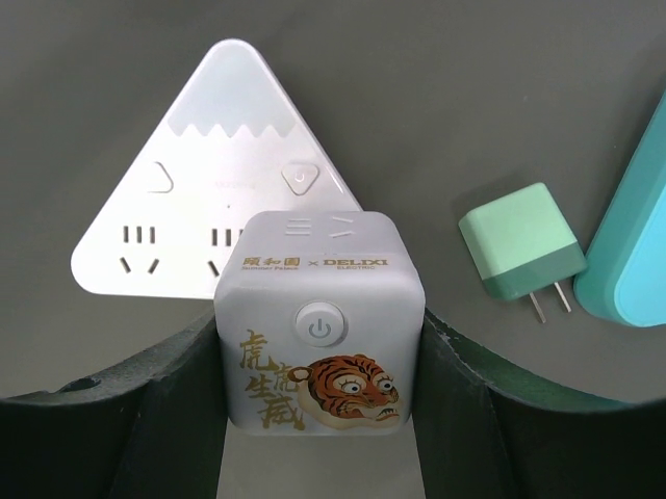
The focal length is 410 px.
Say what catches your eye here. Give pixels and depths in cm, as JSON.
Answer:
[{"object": "mint adapter", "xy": [517, 255], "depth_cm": 17.8}, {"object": "white triangular socket strip", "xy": [213, 198], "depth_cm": 17.6}, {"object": "plug", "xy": [319, 322], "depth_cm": 10.8}]

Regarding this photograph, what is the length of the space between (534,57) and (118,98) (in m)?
0.23

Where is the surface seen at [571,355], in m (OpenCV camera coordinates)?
(0.116, 0.050, 0.197)

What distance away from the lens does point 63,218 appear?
21.9 cm

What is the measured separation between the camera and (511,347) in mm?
198

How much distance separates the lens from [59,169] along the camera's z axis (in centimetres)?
22.2

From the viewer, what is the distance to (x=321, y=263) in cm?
11.3

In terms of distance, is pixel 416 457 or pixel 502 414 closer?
pixel 502 414

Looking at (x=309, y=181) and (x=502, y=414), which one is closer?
(x=502, y=414)

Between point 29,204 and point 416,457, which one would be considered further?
point 29,204

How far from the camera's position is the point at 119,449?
0.06 metres

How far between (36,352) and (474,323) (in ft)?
0.74

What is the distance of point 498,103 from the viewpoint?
21.2cm

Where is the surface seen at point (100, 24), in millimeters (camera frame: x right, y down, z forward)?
(-133, -131, 231)

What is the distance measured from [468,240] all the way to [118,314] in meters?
0.18

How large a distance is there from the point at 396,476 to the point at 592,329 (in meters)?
0.12

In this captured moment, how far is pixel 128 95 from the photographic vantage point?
8.86 inches

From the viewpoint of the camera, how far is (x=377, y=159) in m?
0.21
